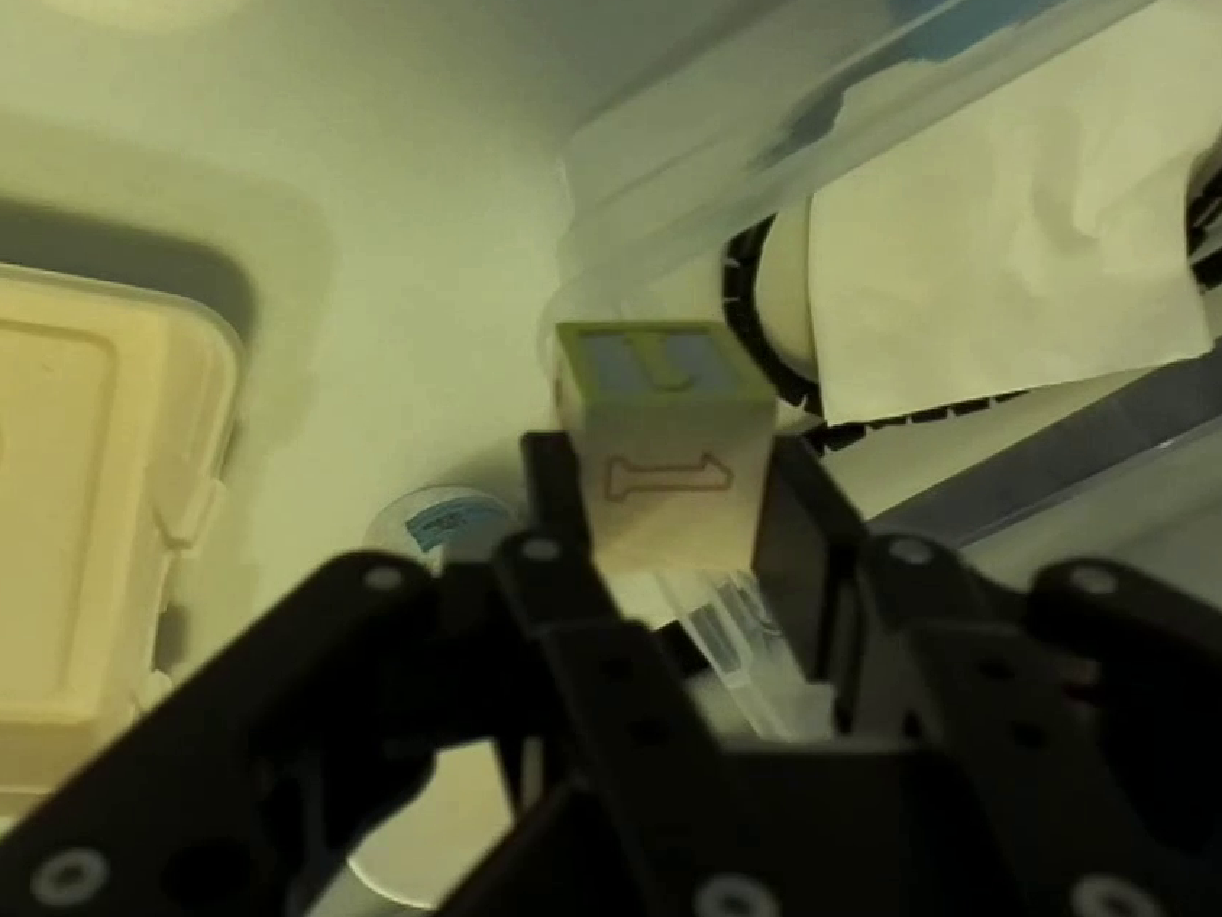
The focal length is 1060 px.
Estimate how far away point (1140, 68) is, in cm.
31.2
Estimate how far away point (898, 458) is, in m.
0.40
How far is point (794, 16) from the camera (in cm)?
29.9
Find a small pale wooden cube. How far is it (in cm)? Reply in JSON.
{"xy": [662, 386], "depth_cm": 15.8}
